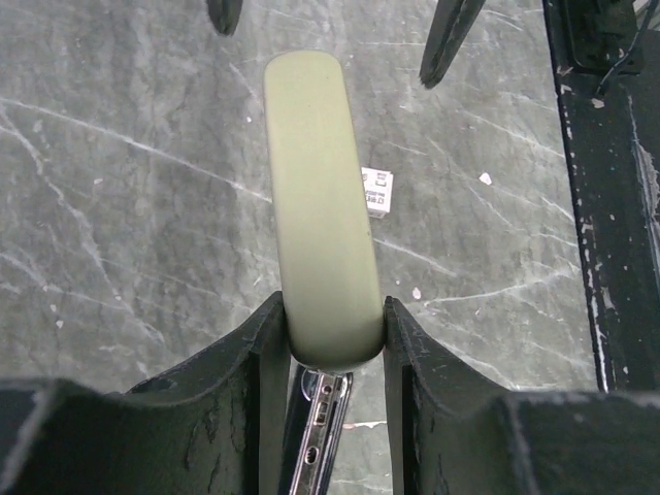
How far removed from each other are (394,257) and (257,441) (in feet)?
0.757

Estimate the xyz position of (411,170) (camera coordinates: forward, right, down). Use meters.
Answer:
(0.331, 0.062, -0.058)

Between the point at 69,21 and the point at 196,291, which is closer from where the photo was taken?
the point at 196,291

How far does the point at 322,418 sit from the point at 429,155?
7.98 inches

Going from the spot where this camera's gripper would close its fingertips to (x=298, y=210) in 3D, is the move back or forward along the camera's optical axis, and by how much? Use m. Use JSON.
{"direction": "back", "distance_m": 0.019}

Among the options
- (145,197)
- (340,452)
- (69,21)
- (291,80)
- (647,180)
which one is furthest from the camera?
(647,180)

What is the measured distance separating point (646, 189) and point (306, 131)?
1.115 feet

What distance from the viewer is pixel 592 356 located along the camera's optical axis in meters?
0.315

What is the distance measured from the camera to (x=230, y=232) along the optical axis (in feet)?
1.000

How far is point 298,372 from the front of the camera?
28.6cm

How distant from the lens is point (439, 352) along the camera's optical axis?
0.093m

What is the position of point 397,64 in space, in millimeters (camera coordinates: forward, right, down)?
(350, 54, -145)

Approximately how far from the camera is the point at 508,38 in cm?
36.9

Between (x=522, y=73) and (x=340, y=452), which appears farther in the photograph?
(x=522, y=73)

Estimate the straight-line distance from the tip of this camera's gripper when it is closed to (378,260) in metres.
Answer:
0.166

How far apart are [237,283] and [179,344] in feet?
0.171

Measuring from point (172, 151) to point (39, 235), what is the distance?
98mm

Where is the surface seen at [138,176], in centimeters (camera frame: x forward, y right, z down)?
(30.6, -12.7, -4.7)

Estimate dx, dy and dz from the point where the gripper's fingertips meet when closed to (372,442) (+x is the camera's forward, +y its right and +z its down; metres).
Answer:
(0.135, 0.024, 0.108)

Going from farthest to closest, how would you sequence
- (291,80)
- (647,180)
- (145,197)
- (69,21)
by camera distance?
(647,180) → (69,21) → (145,197) → (291,80)

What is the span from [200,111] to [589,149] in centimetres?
30.7

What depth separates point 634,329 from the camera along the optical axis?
32.2 cm

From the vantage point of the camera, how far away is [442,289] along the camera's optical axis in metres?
0.313

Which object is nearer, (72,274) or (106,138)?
(72,274)

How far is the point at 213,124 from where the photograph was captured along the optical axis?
321 mm

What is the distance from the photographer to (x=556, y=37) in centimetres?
37.3

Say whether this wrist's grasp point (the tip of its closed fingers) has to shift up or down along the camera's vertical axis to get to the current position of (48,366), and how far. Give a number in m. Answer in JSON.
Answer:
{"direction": "down", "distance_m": 0.053}
